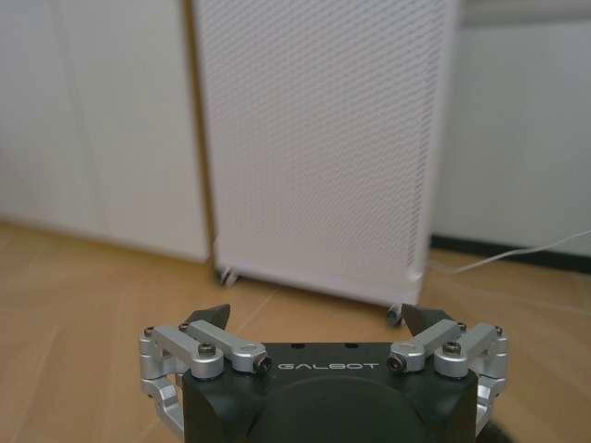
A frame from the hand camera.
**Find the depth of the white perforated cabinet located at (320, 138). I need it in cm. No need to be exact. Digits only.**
74

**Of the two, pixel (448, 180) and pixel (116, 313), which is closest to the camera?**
pixel (116, 313)

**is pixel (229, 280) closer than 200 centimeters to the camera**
yes

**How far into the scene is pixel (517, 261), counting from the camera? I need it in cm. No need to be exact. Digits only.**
108

